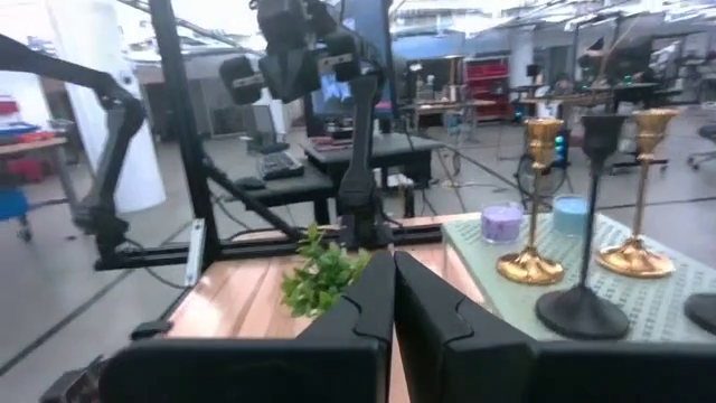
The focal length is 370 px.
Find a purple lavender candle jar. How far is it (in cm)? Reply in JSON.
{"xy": [503, 214], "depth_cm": 46.8}
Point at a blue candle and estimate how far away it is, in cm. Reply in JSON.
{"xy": [571, 207], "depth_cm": 45.9}
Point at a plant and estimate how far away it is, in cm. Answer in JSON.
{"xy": [314, 286], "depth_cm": 48.0}
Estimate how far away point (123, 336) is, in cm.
181.2
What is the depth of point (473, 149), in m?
4.963
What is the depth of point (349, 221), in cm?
91.0
